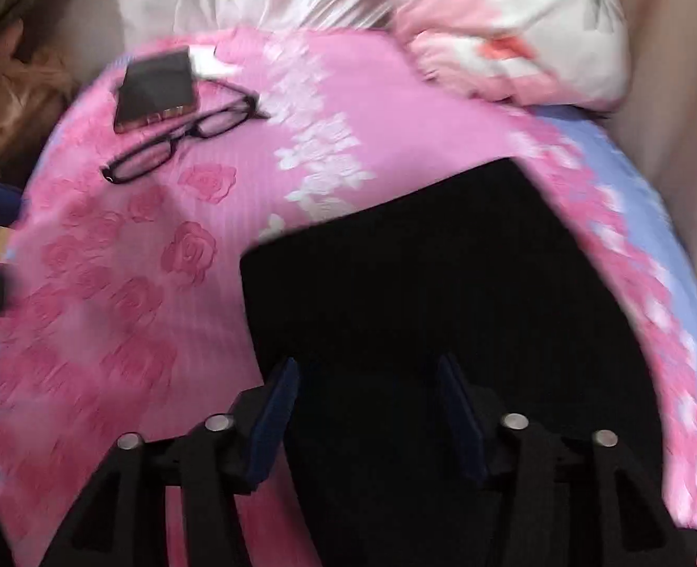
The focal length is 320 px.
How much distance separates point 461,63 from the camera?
260 mm

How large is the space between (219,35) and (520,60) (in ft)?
1.253

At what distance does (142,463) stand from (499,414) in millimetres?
95

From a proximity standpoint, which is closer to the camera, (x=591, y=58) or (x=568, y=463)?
(x=568, y=463)

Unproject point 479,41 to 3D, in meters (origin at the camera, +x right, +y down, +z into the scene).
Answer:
(0.127, -0.242, 0.236)

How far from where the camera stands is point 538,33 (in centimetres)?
20.2

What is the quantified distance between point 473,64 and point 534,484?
34.5 cm

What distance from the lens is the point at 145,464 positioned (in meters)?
0.059

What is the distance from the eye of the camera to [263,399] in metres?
0.089

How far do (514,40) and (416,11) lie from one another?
0.345ft

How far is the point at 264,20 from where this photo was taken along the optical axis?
32.1 cm

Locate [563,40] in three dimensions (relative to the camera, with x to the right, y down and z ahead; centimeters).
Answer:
(21.2, -24.5, 19.9)

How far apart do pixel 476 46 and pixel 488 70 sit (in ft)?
0.091

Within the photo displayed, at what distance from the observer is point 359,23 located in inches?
13.68

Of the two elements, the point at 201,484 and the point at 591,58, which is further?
the point at 591,58

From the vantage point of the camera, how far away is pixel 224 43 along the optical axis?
1.040 ft

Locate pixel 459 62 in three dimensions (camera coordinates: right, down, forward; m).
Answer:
(0.111, -0.227, 0.260)

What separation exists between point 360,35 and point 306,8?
0.091 meters

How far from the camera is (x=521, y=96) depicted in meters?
0.258

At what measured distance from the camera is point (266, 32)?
1.103 feet
